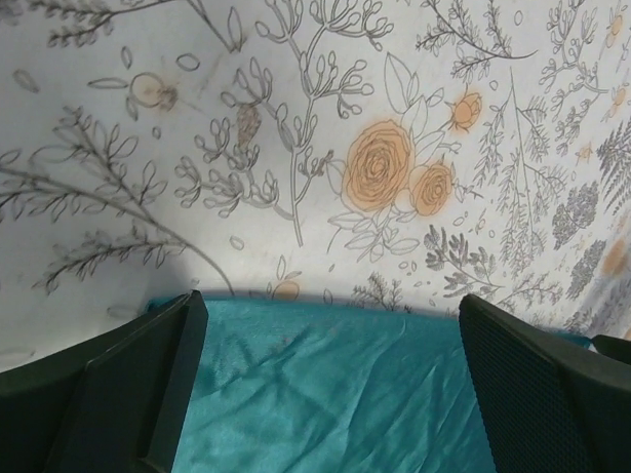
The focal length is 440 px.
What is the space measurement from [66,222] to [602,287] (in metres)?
0.486

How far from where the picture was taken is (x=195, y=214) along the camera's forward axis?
14.6cm

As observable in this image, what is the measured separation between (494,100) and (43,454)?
0.712 ft

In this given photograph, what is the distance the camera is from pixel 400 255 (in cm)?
21.8

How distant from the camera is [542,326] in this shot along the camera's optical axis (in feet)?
1.238

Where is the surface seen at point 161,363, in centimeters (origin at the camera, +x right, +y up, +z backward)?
(-3.9, -3.3, -11.4)

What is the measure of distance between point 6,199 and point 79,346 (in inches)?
1.79

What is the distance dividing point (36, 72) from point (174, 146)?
38 millimetres

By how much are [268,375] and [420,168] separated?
4.54 inches

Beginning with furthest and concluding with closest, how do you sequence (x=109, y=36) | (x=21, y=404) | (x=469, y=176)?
(x=469, y=176), (x=109, y=36), (x=21, y=404)

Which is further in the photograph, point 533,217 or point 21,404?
point 533,217

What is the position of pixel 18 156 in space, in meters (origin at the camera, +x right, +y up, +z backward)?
(-0.073, 0.020, -0.112)

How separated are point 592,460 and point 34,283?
0.138 meters

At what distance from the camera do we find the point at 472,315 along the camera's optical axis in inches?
5.14

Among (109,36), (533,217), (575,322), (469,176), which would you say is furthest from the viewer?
(575,322)

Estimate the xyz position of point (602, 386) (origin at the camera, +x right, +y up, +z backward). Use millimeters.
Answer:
(46, -24, -67)

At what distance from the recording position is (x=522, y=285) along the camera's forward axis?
31.9cm

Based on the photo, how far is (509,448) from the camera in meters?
0.102

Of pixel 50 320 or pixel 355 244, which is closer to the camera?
pixel 50 320

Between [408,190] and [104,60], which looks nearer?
[104,60]

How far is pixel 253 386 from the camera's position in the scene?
0.193 metres

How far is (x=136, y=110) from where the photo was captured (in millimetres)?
124

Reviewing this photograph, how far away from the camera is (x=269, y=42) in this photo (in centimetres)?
13.7
